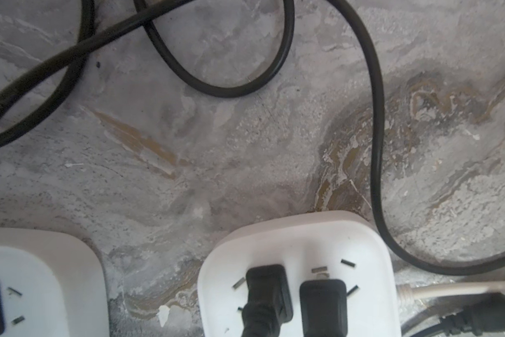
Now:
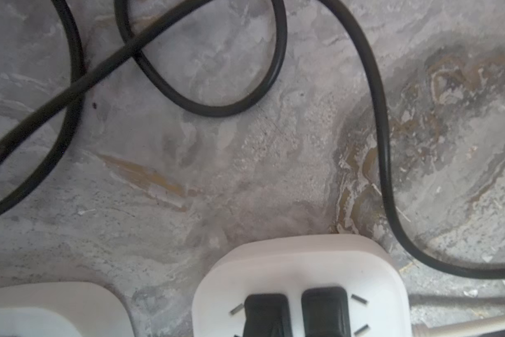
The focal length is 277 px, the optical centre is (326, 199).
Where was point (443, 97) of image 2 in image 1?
[418, 114]
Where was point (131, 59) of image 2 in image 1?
[141, 28]
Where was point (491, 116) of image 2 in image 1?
[456, 137]
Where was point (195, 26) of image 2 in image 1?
[207, 10]
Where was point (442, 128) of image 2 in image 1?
[415, 140]
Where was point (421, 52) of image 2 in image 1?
[405, 72]
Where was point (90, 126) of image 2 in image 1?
[90, 83]
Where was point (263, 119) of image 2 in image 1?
[260, 105]
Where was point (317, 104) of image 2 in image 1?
[310, 101]
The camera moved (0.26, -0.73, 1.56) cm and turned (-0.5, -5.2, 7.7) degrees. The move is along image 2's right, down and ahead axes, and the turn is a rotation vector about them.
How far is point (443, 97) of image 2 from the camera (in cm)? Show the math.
In image 1: (418, 114)
Lens distortion: small, but non-square pixels can throw off triangulation
Estimated depth ≈ 13.3 cm
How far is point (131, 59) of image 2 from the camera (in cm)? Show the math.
In image 1: (141, 28)
Lens distortion: small, but non-square pixels can throw off triangulation
Estimated depth ≈ 13.4 cm
